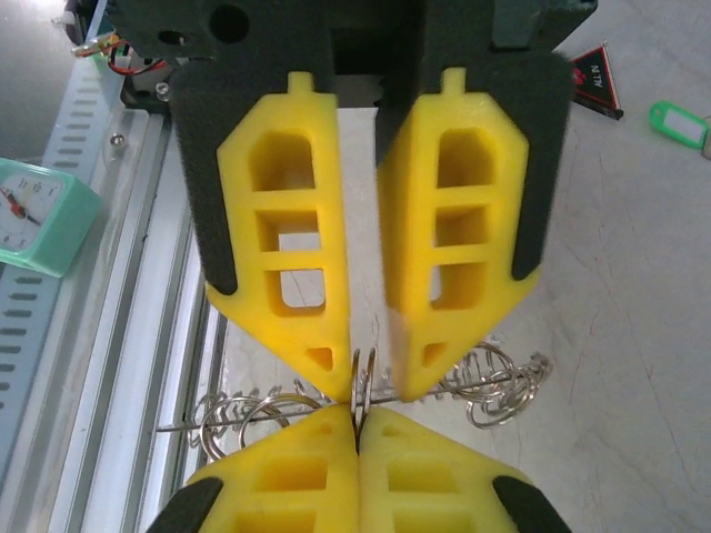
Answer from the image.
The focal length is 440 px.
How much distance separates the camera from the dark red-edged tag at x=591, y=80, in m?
0.320 metres
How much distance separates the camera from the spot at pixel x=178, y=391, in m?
0.256 metres
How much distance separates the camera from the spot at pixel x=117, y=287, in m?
0.277 metres
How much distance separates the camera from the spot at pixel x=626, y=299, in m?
0.271 metres
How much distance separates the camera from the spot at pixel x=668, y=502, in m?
0.232 metres
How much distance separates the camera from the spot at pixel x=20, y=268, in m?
0.283 metres
